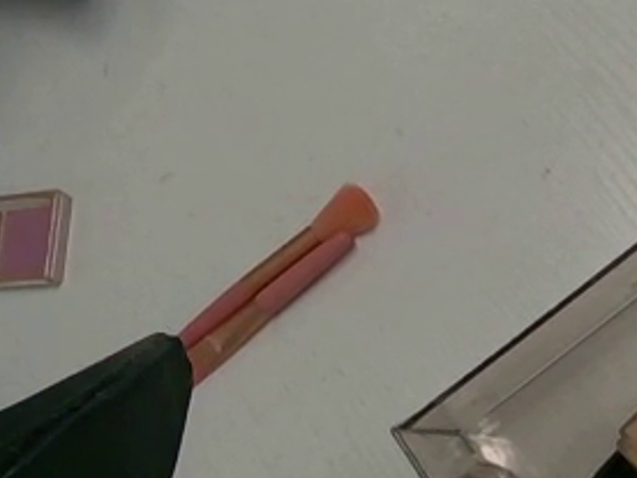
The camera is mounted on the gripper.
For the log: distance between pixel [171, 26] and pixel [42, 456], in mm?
approximately 396 mm

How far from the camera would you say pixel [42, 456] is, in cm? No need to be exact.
approximately 10 cm

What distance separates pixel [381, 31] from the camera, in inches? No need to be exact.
approximately 16 in

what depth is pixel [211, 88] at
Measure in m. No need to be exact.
approximately 0.45 m

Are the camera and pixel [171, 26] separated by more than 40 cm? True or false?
true

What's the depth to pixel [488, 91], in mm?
approximately 384 mm

